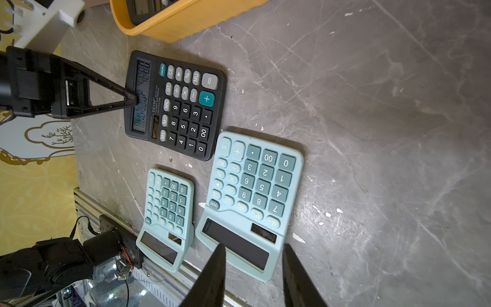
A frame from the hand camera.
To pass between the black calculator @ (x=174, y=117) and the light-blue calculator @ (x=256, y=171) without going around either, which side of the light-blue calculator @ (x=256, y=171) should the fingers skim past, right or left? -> Left.
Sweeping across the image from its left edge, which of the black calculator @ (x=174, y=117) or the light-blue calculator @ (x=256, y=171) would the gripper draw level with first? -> The black calculator.
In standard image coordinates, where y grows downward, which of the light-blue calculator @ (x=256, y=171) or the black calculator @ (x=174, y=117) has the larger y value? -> The light-blue calculator.
